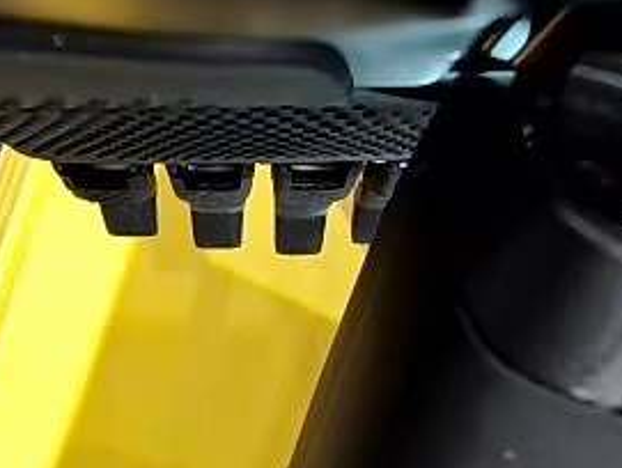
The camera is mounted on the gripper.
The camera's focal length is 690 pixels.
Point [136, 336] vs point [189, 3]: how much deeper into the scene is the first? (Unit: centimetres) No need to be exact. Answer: 43cm
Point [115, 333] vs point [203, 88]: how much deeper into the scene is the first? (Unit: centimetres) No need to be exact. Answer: 41cm
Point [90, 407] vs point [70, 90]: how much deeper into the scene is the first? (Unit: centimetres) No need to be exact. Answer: 40cm
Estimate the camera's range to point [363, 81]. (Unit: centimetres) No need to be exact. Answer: 7cm
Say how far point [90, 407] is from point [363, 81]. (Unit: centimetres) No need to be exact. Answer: 45cm
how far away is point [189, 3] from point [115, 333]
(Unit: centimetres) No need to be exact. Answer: 45cm
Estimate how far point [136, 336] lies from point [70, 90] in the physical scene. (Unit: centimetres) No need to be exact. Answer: 44cm
